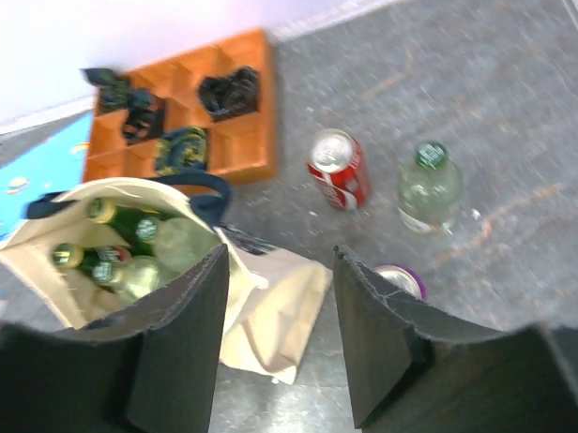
[request] Identify whichever of the spot at (409, 372) and the spot at (470, 276) lies farther from the camera.
[reply] the spot at (470, 276)
[request] which is deeper the spot at (113, 305) or the spot at (309, 116)
[reply] the spot at (309, 116)
[request] Distance from the spot at (113, 305) to the spot at (309, 116)? A rough figure will do. Spell it out.
[reply] fifteen inches
[request] Along the viewing direction, how far away is the spot at (347, 10)? A rough figure will do. Spell it out.
[reply] twenty-four inches
[request] camera to the spot at (509, 156) distance pls
A rough figure will do. Spell it out.
[reply] eighteen inches
